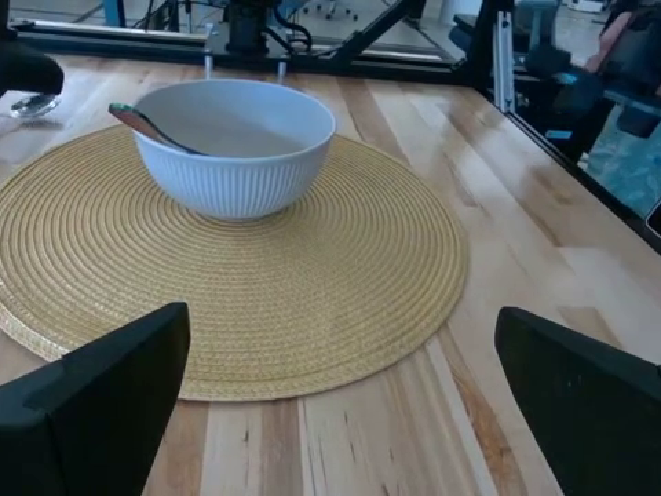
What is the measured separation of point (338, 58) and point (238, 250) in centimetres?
49.1

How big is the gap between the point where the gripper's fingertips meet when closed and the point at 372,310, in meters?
0.196

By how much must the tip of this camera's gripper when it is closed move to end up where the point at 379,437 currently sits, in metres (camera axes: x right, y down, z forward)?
(0.020, 0.078, 0.121)

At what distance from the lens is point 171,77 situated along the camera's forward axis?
62.9 centimetres

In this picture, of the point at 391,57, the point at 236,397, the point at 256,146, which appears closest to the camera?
the point at 236,397

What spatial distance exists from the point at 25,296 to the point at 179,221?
0.400 ft

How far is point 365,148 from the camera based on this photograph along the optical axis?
511mm

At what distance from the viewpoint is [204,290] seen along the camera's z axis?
29.6 centimetres

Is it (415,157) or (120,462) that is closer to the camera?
(120,462)

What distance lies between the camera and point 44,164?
0.394 metres

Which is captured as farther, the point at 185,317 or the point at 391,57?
the point at 391,57

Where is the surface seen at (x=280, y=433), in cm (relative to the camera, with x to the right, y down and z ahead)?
(-2.6, 9.4, 22.4)

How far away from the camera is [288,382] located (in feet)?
0.813

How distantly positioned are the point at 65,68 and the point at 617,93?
68.0 centimetres

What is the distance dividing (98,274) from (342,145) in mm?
306

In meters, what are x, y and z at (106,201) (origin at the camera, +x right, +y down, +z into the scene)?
(-0.186, -0.038, 0.362)

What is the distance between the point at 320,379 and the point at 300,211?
0.572 feet

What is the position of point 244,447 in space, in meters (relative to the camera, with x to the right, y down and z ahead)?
(-0.042, 0.098, 0.216)

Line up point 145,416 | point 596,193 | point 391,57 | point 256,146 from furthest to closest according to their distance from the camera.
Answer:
1. point 391,57
2. point 596,193
3. point 256,146
4. point 145,416

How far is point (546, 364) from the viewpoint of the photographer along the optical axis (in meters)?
0.090

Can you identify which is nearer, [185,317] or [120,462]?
[120,462]

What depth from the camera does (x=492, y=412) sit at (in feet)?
0.829

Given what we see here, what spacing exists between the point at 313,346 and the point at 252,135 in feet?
0.759

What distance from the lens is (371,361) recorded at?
26.8 cm

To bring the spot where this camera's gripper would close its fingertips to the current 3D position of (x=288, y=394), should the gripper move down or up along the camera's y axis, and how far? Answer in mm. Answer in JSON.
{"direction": "down", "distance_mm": 60}

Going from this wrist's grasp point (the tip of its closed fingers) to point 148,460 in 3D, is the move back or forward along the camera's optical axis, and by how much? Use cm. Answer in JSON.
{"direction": "back", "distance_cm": 2.5}

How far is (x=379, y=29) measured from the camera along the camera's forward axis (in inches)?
27.30
